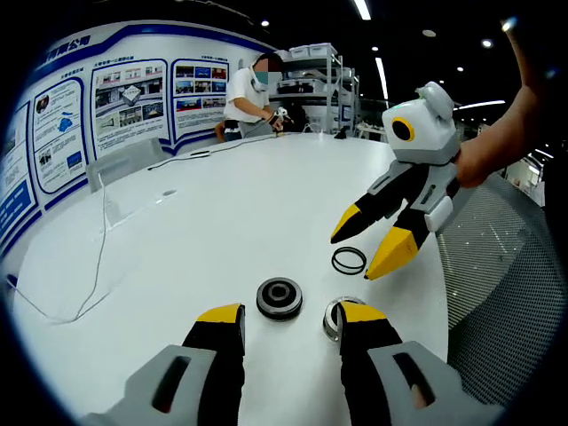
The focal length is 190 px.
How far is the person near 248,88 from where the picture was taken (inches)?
48.8 inches
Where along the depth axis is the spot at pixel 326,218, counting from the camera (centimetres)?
31.1 centimetres
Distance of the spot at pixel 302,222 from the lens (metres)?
0.302 metres
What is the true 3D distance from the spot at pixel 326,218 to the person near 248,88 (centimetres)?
145.4 centimetres
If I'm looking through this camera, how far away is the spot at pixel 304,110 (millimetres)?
2660 millimetres
